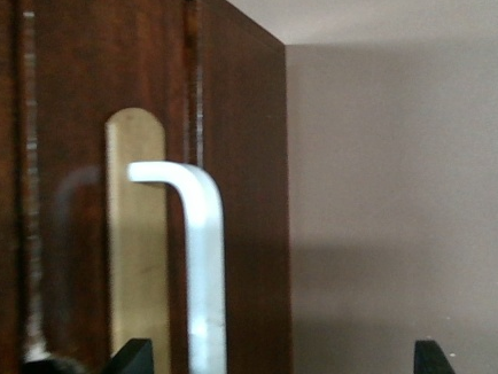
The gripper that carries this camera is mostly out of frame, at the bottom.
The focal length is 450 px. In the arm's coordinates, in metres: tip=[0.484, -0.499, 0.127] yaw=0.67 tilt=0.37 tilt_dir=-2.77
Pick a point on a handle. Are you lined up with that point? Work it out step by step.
Handle: at (203, 293)
Going straight down, the gripper lands at: (368, 292)
Gap right in the picture ≈ -0.019 m
Gap up in the picture ≈ 0.029 m
Picture right, in the arm's axes = (cos(yaw), sin(yaw)) = (cos(0.67), sin(0.67)) = (0.784, 0.621)
Picture up, in the arm's axes = (-sin(yaw), cos(yaw)) = (-0.621, 0.784)
Move = gap right × picture right + gap up × picture up = -0.019 × (0.784, 0.621) + 0.029 × (-0.621, 0.784) = (-0.033, 0.011) m
Goal = tip + move = (0.484, -0.499) + (-0.033, 0.011) = (0.451, -0.488) m
Length of the move = √((-0.033)² + 0.011²) = 0.035 m
Lined up (within 0.02 m)? 0.035 ≥ 0.02, so no
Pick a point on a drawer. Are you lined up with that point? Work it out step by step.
Drawer: at (78, 203)
Going straight down, the gripper lands at: (368, 292)
Gap right in the picture ≈ -0.052 m
Gap up in the picture ≈ 0.060 m
Picture right, in the arm's axes = (cos(yaw), sin(yaw)) = (cos(0.67), sin(0.67)) = (0.784, 0.621)
Picture up, in the arm's axes = (-sin(yaw), cos(yaw)) = (-0.621, 0.784)
Move = gap right × picture right + gap up × picture up = -0.052 × (0.784, 0.621) + 0.060 × (-0.621, 0.784) = (-0.078, 0.015) m
Goal = tip + move = (0.484, -0.499) + (-0.078, 0.015) = (0.406, -0.484) m
Length of the move = √((-0.078)² + 0.015²) = 0.079 m
Lined up (within 0.02 m)? 0.079 ≥ 0.02, so no
